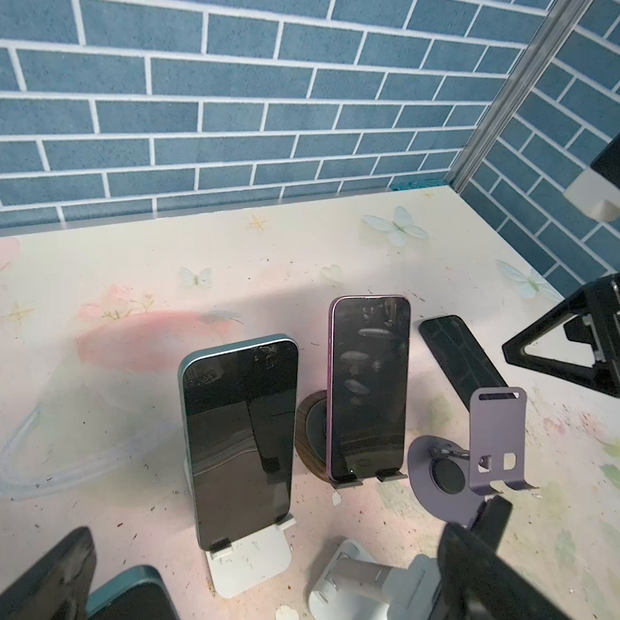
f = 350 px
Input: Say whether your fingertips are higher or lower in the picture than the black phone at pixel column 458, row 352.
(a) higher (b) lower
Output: (b)
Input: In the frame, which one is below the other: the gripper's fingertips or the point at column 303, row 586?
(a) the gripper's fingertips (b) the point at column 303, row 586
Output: (b)
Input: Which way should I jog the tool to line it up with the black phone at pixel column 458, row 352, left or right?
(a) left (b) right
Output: (b)
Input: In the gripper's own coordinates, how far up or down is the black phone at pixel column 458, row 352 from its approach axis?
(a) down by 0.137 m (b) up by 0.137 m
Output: (a)
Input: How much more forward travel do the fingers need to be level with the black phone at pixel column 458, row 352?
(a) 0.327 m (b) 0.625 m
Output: (a)
